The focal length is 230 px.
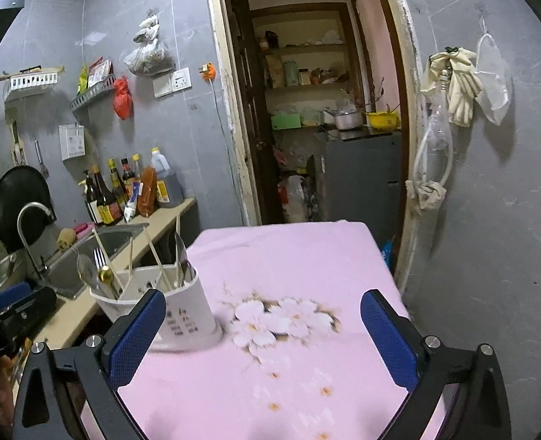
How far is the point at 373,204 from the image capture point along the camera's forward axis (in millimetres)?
1268

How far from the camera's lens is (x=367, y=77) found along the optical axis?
1.54m

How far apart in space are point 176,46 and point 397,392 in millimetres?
1156

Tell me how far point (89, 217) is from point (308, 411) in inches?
46.14

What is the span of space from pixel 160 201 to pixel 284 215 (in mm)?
1198

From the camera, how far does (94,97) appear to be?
70.0 cm

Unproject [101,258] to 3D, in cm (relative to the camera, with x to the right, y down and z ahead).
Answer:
(-27.8, 6.2, 30.6)

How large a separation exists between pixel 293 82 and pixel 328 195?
119.4 cm

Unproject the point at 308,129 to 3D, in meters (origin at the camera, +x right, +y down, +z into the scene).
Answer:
(0.353, -0.821, 1.976)

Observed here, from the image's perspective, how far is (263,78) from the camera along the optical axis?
1741 mm

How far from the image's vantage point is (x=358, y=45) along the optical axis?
4.747ft

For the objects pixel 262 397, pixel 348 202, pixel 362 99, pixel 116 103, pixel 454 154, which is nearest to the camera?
pixel 262 397

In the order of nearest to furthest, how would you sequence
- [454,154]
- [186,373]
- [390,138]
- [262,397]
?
[262,397] < [186,373] < [454,154] < [390,138]

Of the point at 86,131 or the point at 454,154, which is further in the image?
the point at 86,131

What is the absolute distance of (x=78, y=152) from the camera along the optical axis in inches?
29.49

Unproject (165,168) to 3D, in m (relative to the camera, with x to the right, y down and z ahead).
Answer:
(-0.416, -0.209, 0.841)

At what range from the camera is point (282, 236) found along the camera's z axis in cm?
58.1

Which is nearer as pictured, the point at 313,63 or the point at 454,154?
the point at 454,154

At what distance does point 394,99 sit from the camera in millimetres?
1164

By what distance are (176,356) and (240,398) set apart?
0.427 ft

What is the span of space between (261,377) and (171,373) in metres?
0.14

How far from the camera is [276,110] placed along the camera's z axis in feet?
6.48

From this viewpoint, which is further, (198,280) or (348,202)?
(348,202)
